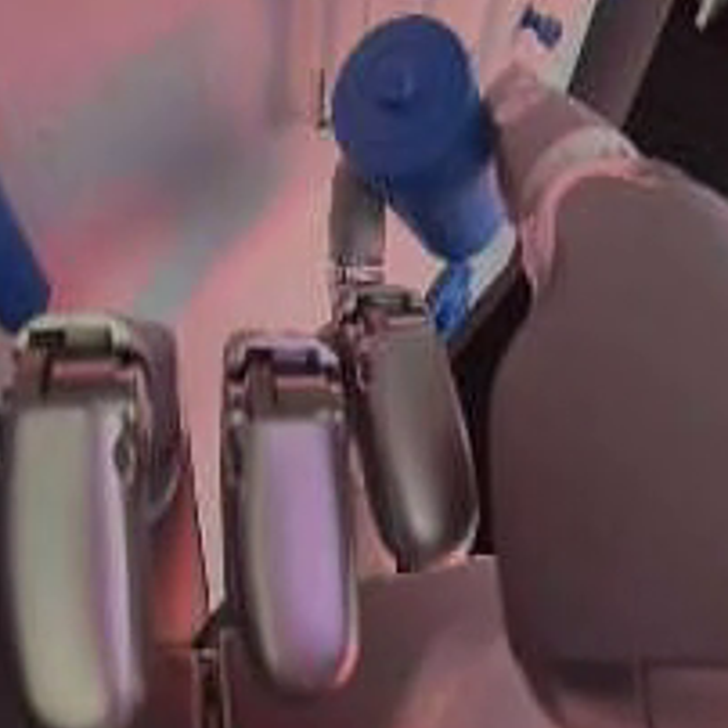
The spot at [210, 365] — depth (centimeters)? About 18.1 cm from the camera.
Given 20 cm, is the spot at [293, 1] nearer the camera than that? Yes
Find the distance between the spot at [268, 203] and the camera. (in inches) About 6.3 in.
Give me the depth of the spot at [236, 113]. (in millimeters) Roughly 128 mm from the viewpoint.
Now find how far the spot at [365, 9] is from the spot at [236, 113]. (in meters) Around 0.043 m, point to point.
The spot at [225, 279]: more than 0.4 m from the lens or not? No
